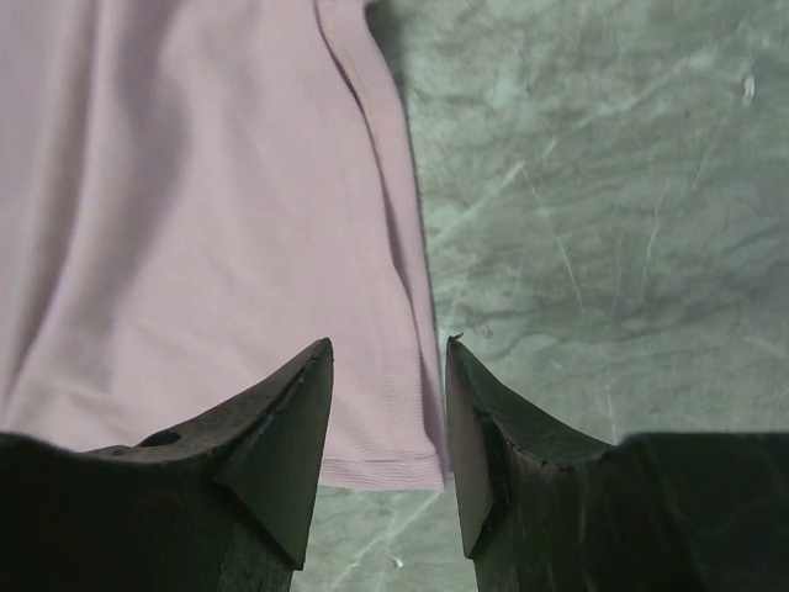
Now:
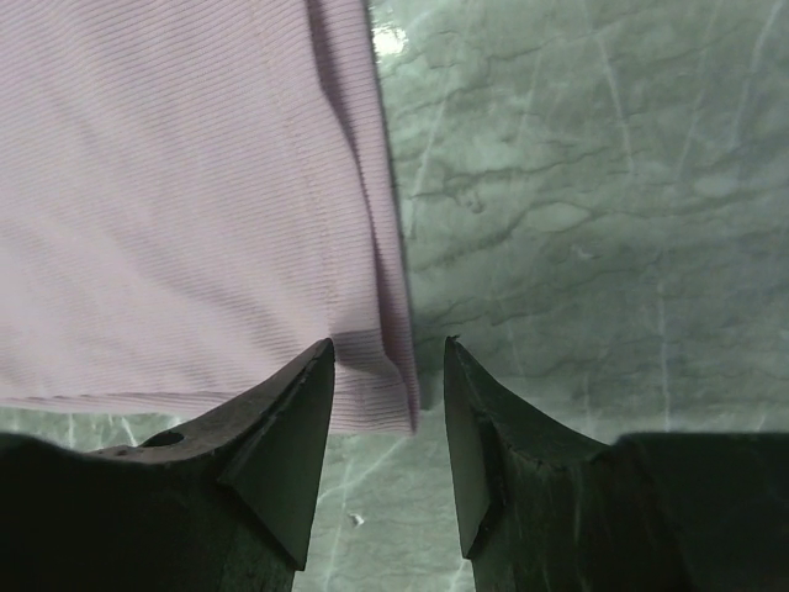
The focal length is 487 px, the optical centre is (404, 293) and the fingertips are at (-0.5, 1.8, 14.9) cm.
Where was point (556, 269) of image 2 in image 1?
[540, 374]
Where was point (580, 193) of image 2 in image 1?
[552, 327]
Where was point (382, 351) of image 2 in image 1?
[424, 430]
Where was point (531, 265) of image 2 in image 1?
[524, 372]
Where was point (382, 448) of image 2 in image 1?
[420, 502]
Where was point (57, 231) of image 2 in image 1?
[194, 343]
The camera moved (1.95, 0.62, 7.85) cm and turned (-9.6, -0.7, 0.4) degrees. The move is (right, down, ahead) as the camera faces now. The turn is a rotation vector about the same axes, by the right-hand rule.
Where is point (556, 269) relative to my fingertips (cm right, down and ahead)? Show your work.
Match in image 1: (540, 374)
Lens distortion: small
With the camera's turn undone = (540, 374) rotated by (9.6, 0.7, -0.4) degrees = (545, 291)
Disparity in y = 291 − 269 = 22 px
Pixels from centre = 291 − 293 = -2 px
Depth = (focal length × move down − pixels from centre × move ahead) / disparity = (487 × 0.62 − (-2) × 7.85) / 22 = (301.94 − (-15.7)) / 22 = 317.64 / 22 = 14.4 cm
Right of the camera = (x − centre x) × depth / focal length = (556 − 404) × 14.4 / 487 = 4.5 cm
Down from the camera = (y − centre y) × depth / focal length = (269 − 293) × 14.4 / 487 = -0.7 cm
Offset = (right, down, depth) − fingertips = (4.5, -0.7, 14.4) − (-0.5, 1.8, 14.9) = (5.0, -2.5, -0.5) cm
Between the fingers? no
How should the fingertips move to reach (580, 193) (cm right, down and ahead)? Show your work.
Match in image 1: (552, 327)
Lens distortion: small
With the camera's turn undone = (552, 327) rotated by (9.6, 0.7, -0.4) degrees = (559, 244)
Disparity in y = 244 − 193 = 51 px
Pixels from centre = 244 − 293 = -49 px
Depth = (focal length × move down − pixels from centre × move ahead) / disparity = (487 × 0.62 − (-49) × 7.85) / 51 = (301.94 − (-384.65)) / 51 = 686.59 / 51 = 13.5 cm
Right of the camera = (x − centre x) × depth / focal length = (580 − 404) × 13.5 / 487 = 4.9 cm
Down from the camera = (y − centre y) × depth / focal length = (193 − 293) × 13.5 / 487 = -2.8 cm
Offset = (right, down, depth) − fingertips = (4.9, -2.8, 13.5) − (-0.5, 1.8, 14.9) = (5.4, -4.6, -1.4) cm
Between the fingers? no
